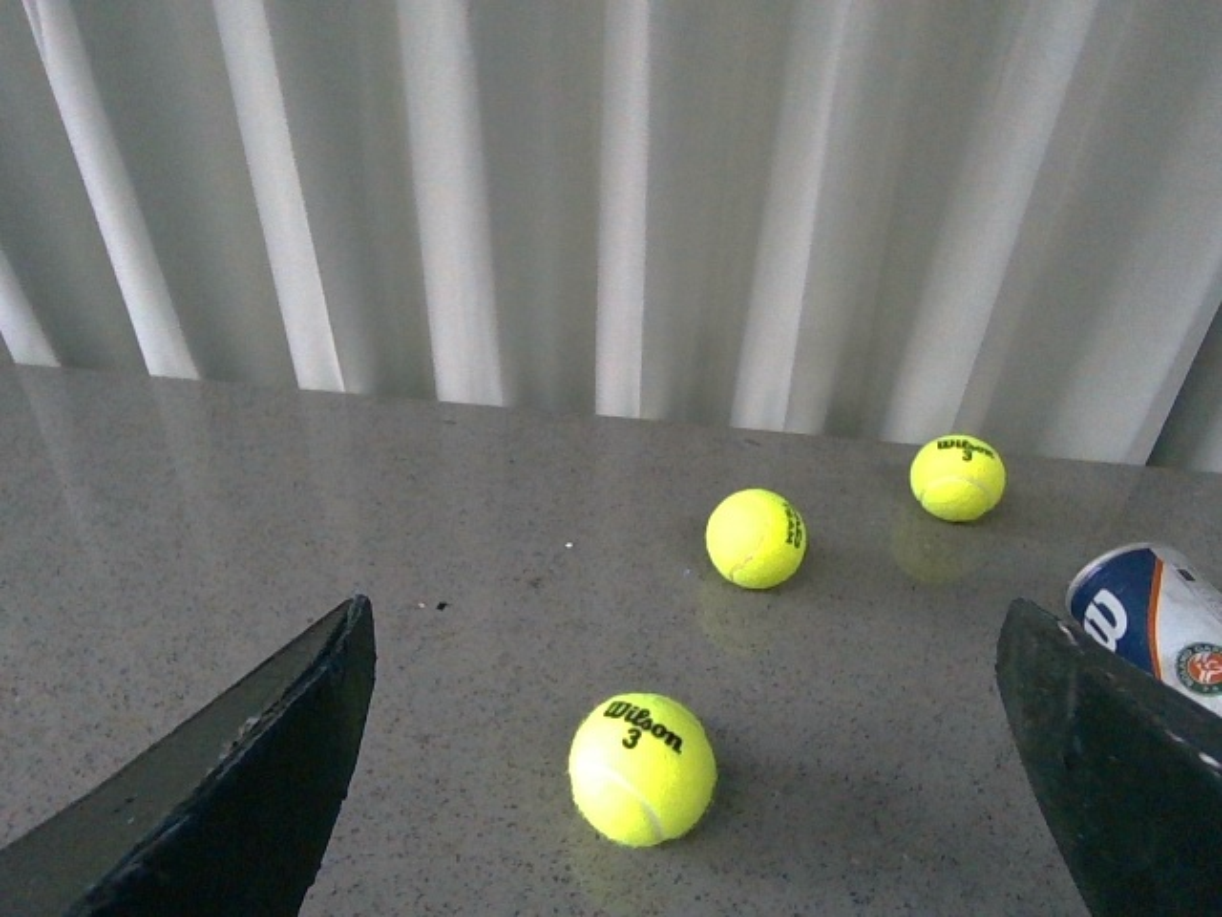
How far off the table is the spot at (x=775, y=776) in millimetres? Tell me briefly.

It's 0 mm up.

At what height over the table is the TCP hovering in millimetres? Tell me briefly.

The tips are 259 mm up.

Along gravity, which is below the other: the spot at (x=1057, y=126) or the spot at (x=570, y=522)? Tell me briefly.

It's the spot at (x=570, y=522).

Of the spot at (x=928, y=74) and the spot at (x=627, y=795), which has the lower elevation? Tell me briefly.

It's the spot at (x=627, y=795).

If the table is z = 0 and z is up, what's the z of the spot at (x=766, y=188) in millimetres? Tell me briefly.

Its height is 218 mm.

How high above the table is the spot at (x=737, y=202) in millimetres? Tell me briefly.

Its height is 205 mm.

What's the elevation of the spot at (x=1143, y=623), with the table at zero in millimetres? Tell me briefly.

It's 72 mm up.

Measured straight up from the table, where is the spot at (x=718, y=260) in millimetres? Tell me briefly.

Its height is 157 mm.

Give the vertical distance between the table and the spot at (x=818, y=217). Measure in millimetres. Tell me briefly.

Its height is 200 mm.

